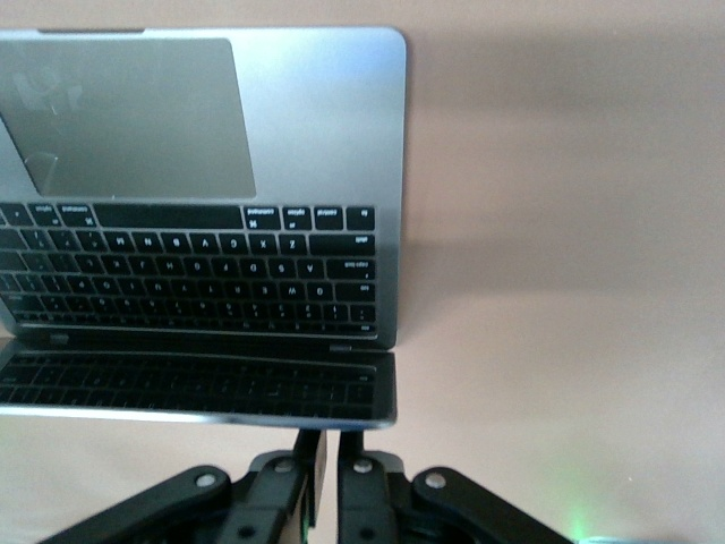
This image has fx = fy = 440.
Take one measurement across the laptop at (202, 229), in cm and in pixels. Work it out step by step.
True size ≈ 19.4 cm
Edges: (202, 30), (202, 421)
Size in the image = 421 − 30 = 391 px
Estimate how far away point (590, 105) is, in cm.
22.5
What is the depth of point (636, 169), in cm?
24.2
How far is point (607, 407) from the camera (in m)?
0.36
